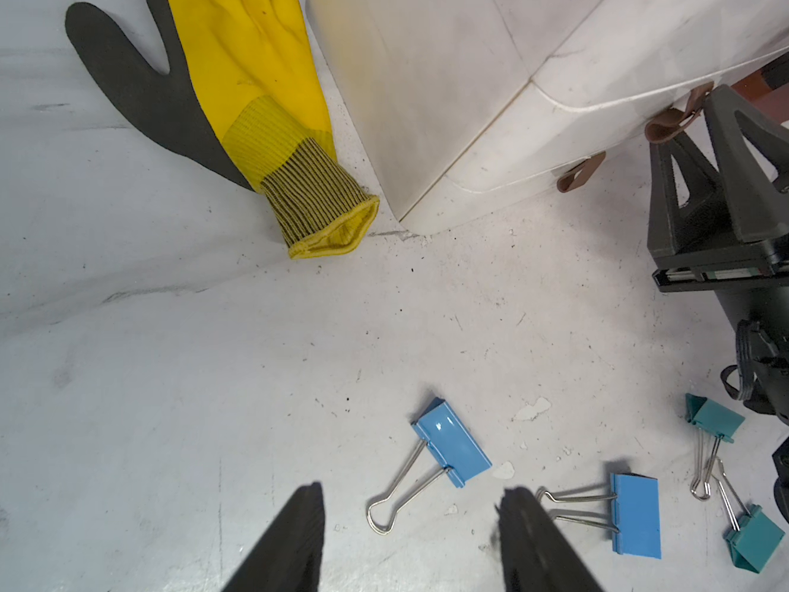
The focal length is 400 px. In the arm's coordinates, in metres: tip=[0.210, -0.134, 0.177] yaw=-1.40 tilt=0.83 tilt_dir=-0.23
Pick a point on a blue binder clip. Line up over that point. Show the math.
Blue binder clip: at (441, 432)
Spot straight below the gripper: (312, 445)
Gap right in the image ≈ 0.080 m
Gap up in the image ≈ 0.005 m
Image right, in the arm's axes = (cos(yaw), sin(yaw)) = (cos(-1.40), sin(-1.40)) = (0.170, -0.985)
Image up, in the arm's axes = (-sin(yaw), cos(yaw)) = (0.985, 0.170)
Move = gap right × image right + gap up × image up = 0.080 × (0.170, -0.985) + 0.005 × (0.985, 0.170) = (0.019, -0.078) m
New position = tip + move = (0.210, -0.134) + (0.019, -0.078) = (0.229, -0.212) m
Distance to move = √(0.019² + (-0.078)²) = 0.080 m
Lined up to begin with (within 0.02 m)? 0.080 ≥ 0.02, so no
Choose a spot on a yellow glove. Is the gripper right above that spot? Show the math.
Yellow glove: at (239, 22)
Spot straight below the gripper: (312, 445)
Gap right in the image ≈ -0.066 m
Gap up in the image ≈ 0.239 m
Image right, in the arm's axes = (cos(yaw), sin(yaw)) = (cos(-1.40), sin(-1.40)) = (0.170, -0.985)
Image up, in the arm's axes = (-sin(yaw), cos(yaw)) = (0.985, 0.170)
Move = gap right × image right + gap up × image up = -0.066 × (0.170, -0.985) + 0.239 × (0.985, 0.170) = (0.224, 0.106) m
New position = tip + move = (0.210, -0.134) + (0.224, 0.106) = (0.434, -0.028) m
Distance to move = √(0.224² + 0.106²) = 0.248 m
Lined up (within 0.02 m)? 0.248 ≥ 0.02, so no
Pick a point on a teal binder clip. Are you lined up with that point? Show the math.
Teal binder clip: at (754, 536)
Spot straight below the gripper: (312, 445)
Gap right in the image ≈ 0.377 m
Gap up in the image ≈ -0.083 m
Image right, in the arm's axes = (cos(yaw), sin(yaw)) = (cos(-1.40), sin(-1.40)) = (0.170, -0.985)
Image up, in the arm's axes = (-sin(yaw), cos(yaw)) = (0.985, 0.170)
Move = gap right × image right + gap up × image up = 0.377 × (0.170, -0.985) + (-0.083) × (0.985, 0.170) = (-0.018, -0.385) m
New position = tip + move = (0.210, -0.134) + (-0.018, -0.385) = (0.192, -0.519) m
Distance to move = √((-0.018)² + (-0.385)²) = 0.385 m
Lined up (within 0.02 m)? 0.385 ≥ 0.02, so no
